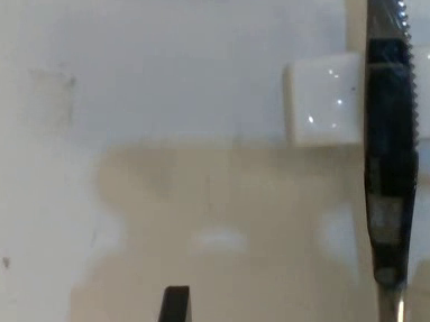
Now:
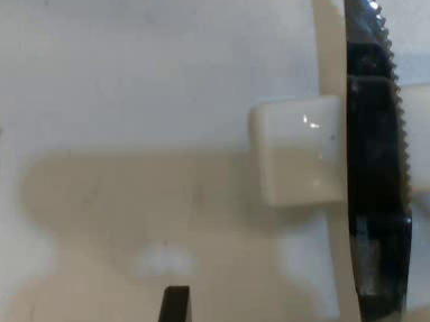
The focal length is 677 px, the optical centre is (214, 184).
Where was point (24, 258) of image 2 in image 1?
[90, 188]
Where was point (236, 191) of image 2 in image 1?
[270, 136]
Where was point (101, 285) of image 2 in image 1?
[153, 213]
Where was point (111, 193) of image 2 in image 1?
[164, 135]
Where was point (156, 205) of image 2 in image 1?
[202, 147]
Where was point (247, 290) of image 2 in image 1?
[276, 221]
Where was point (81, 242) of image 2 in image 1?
[138, 176]
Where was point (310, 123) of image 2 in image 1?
[334, 75]
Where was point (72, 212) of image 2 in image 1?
[131, 150]
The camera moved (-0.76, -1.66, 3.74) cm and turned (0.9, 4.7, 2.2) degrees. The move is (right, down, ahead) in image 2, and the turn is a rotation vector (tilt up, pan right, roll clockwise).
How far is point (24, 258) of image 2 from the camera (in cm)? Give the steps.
In image 1: (90, 188)
Lens distortion: small
Without the rotation = (90, 188) rotated by (-0.9, -4.7, -2.2) degrees = (32, 205)
Shift in y = 205 − 258 = -53 px
Pixels from centre = 205 − 184 = 21 px
Depth = (focal length × move down − pixels from centre × move ahead) / shift = (677 × (-1.66) − 21 × 3.74) / (-53) = (-1123.82 − 78.54) / (-53) = -1202.36 / (-53) = 22.7 cm
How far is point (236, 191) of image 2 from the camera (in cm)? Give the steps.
In image 1: (270, 136)
Lens distortion: small
Without the rotation = (270, 136) rotated by (-0.9, -4.7, -2.2) degrees = (213, 146)
Shift in y = 146 − 191 = -45 px
Pixels from centre = 146 − 184 = -38 px
Depth = (focal length × move down − pixels from centre × move ahead) / shift = (677 × (-1.66) − (-38) × 3.74) / (-45) = (-1123.82 − (-142.12)) / (-45) = -981.7 / (-45) = 21.8 cm
